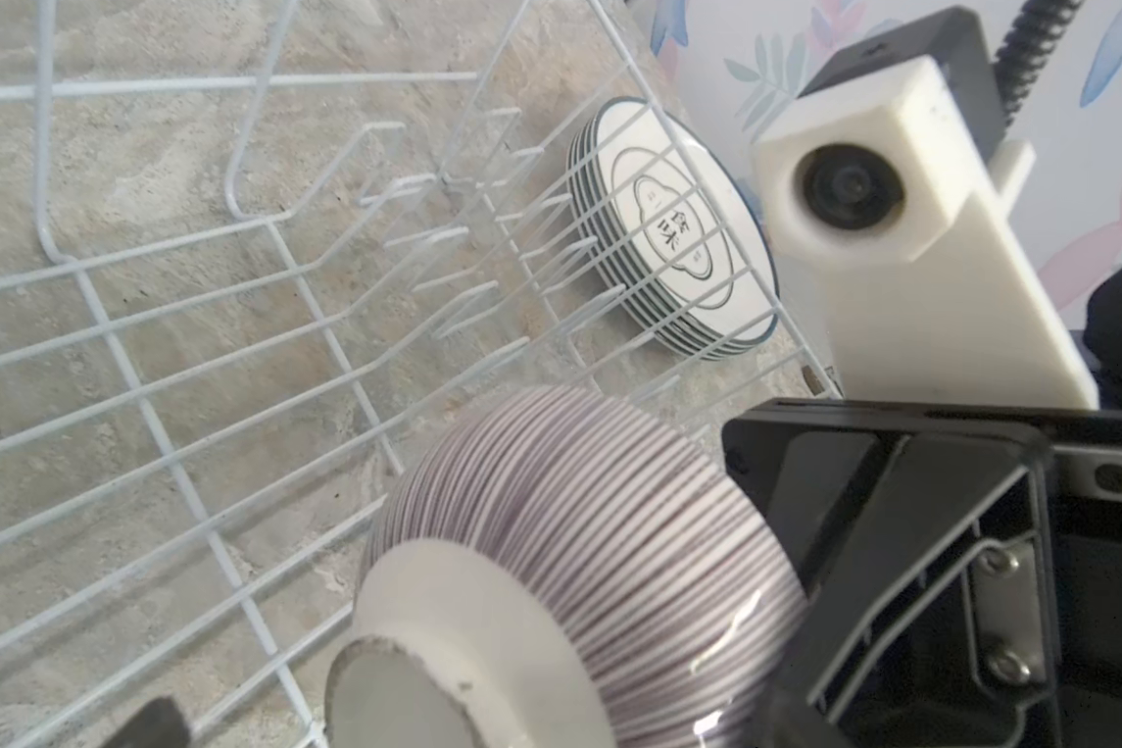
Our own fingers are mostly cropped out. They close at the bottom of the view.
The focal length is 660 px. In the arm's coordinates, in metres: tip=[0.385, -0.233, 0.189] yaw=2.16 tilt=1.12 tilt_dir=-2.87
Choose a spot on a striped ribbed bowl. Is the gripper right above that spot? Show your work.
Striped ribbed bowl: at (580, 605)
Going straight down, the gripper lands at: (394, 745)
Gap right in the image: about 0.019 m
Gap up in the image: about 0.017 m
Image right, in the arm's axes = (cos(yaw), sin(yaw)) = (cos(2.16), sin(2.16)) = (-0.556, 0.831)
Image up, in the arm's axes = (-sin(yaw), cos(yaw)) = (-0.831, -0.556)
Move = gap right * image right + gap up * image up = 0.019 * (-0.556, 0.831) + 0.017 * (-0.831, -0.556) = (-0.025, 0.006) m
Target = tip + move = (0.385, -0.233) + (-0.025, 0.006) = (0.360, -0.227) m
Length of the move = sqrt((-0.025)^2 + 0.006^2) = 0.026 m
Lined up (within 0.02 m)? 0.026 >= 0.02, so no
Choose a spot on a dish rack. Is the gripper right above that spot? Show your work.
Dish rack: at (18, 348)
Going straight down, the gripper lands at: (394, 745)
Gap right in the image: about -0.085 m
Gap up in the image: about 0.123 m
Image right, in the arm's axes = (cos(yaw), sin(yaw)) = (cos(2.16), sin(2.16)) = (-0.556, 0.831)
Image up, in the arm's axes = (-sin(yaw), cos(yaw)) = (-0.831, -0.556)
Move = gap right * image right + gap up * image up = -0.085 * (-0.556, 0.831) + 0.123 * (-0.831, -0.556) = (-0.055, -0.139) m
Target = tip + move = (0.385, -0.233) + (-0.055, -0.139) = (0.330, -0.372) m
Length of the move = sqrt((-0.055)^2 + (-0.139)^2) = 0.149 m
Lined up (within 0.02 m)? 0.149 >= 0.02, so no
